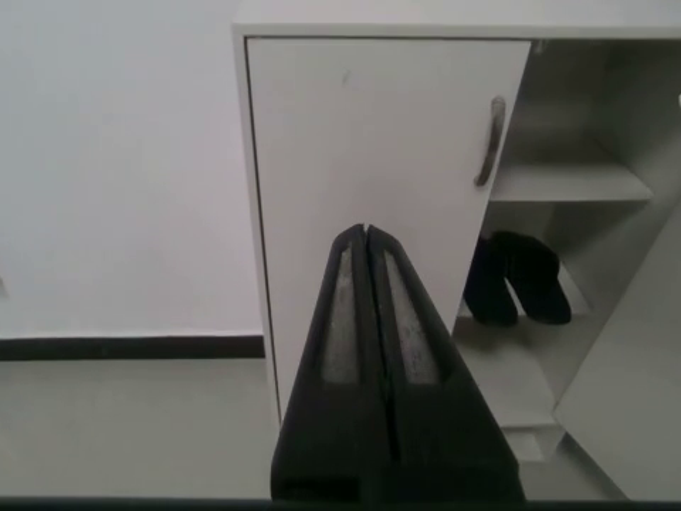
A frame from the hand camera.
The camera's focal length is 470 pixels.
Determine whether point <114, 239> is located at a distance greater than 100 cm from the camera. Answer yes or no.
No
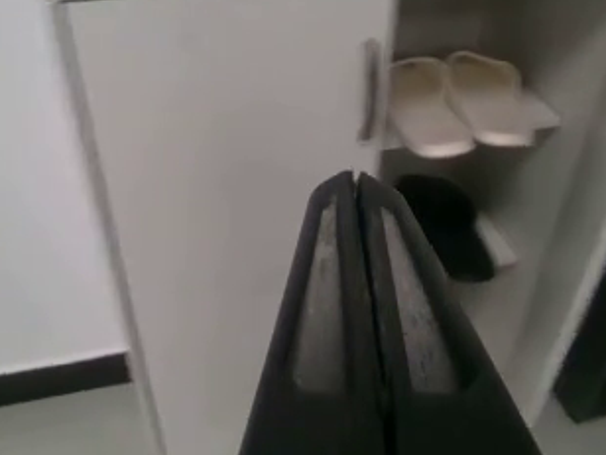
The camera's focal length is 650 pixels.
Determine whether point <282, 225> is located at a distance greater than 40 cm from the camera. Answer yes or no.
Yes
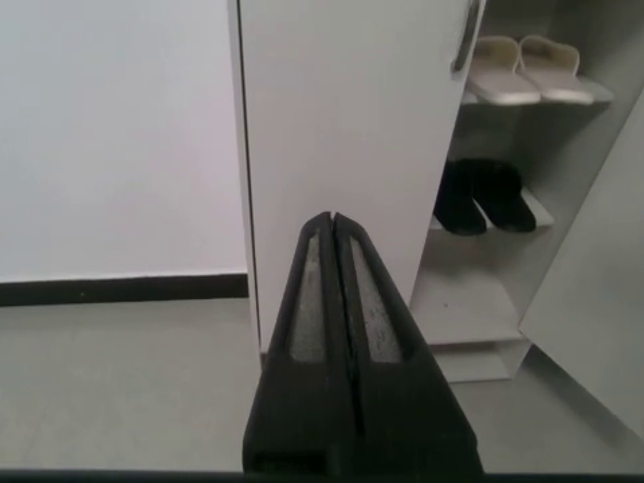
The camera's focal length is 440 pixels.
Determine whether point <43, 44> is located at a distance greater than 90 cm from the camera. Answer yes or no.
No
